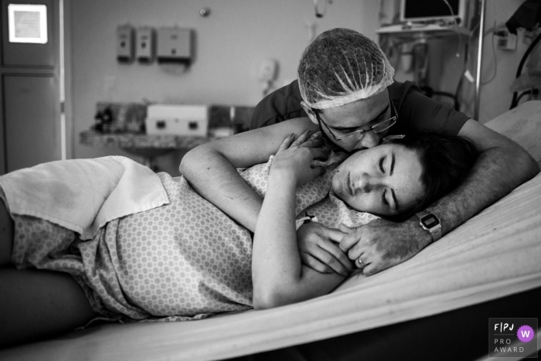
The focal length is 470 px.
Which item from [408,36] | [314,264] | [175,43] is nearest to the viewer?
[314,264]

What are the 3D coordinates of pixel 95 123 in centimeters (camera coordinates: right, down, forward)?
(-148, -48, 393)

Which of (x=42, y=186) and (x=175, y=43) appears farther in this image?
(x=175, y=43)

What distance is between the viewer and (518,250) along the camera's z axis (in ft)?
2.86

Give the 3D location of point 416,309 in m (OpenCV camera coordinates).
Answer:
(0.26, 0.23, 0.83)

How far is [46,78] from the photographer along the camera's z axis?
407 centimetres

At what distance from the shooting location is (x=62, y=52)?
4.05 metres

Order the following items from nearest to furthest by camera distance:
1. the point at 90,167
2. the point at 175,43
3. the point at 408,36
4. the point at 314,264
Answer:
1. the point at 314,264
2. the point at 90,167
3. the point at 408,36
4. the point at 175,43

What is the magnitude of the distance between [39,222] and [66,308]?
212 mm

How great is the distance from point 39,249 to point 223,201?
457 millimetres

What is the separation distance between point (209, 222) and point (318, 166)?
37cm

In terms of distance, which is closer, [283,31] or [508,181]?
[508,181]

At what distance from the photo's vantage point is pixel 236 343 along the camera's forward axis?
0.82m

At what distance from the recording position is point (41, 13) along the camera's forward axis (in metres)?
4.04

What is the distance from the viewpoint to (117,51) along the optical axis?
400 cm

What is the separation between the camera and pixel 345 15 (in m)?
4.08

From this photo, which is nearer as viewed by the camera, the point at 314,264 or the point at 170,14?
the point at 314,264

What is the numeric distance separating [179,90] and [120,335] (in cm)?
327

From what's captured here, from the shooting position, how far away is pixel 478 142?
148 centimetres

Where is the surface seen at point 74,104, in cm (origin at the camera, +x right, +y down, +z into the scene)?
(-171, -66, 406)

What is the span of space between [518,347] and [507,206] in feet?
1.37

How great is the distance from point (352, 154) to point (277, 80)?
111 inches

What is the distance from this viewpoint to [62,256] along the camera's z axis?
45.1 inches
